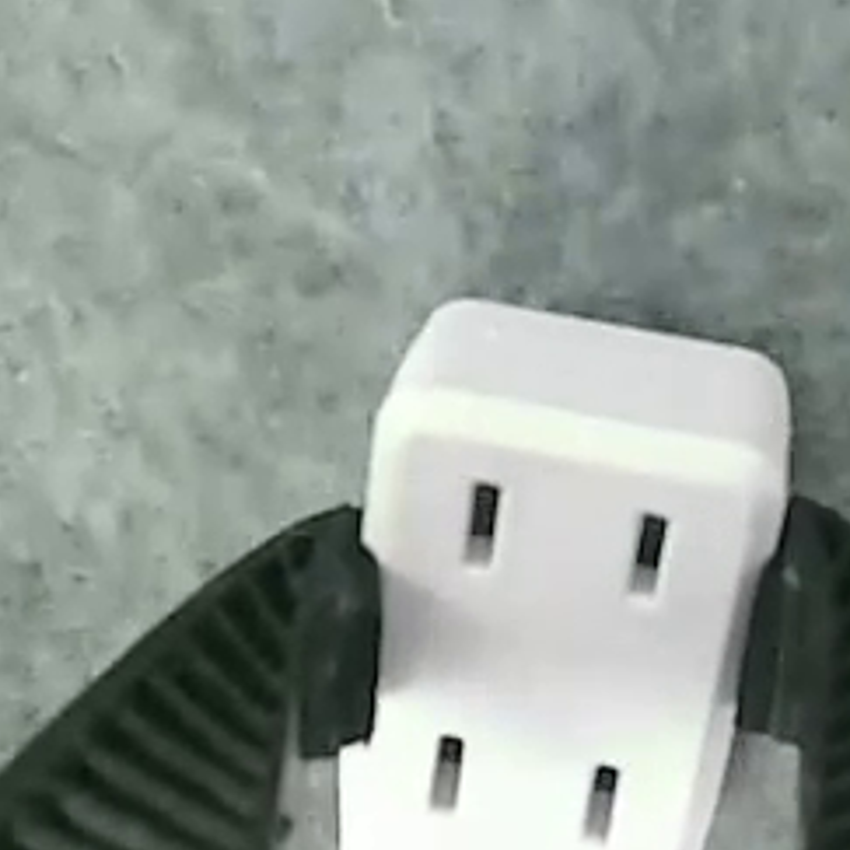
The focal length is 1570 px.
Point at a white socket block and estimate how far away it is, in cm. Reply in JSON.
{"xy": [575, 477], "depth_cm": 11.1}
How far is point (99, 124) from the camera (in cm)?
12.7
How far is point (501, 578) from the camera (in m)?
0.12
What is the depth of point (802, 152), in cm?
12.4
